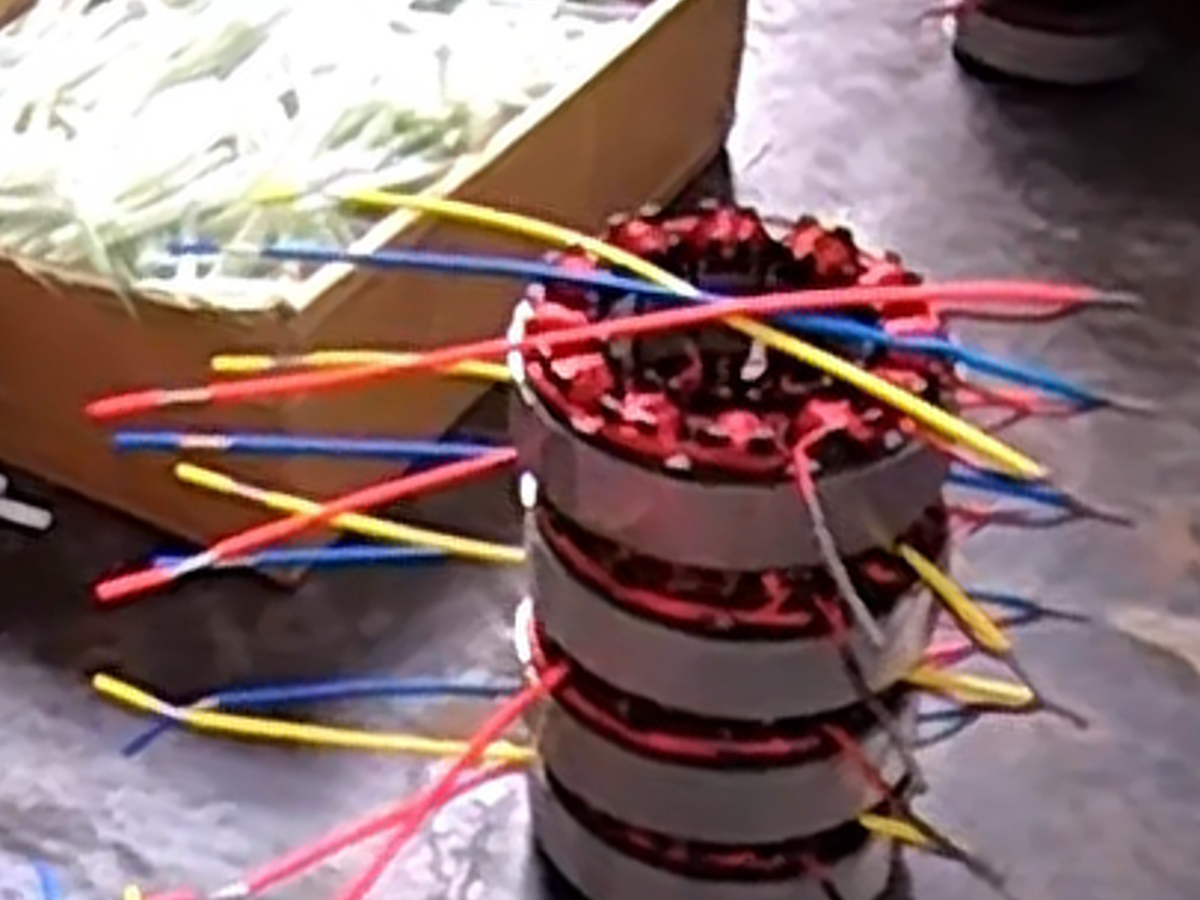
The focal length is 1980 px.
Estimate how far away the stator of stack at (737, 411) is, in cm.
40.0
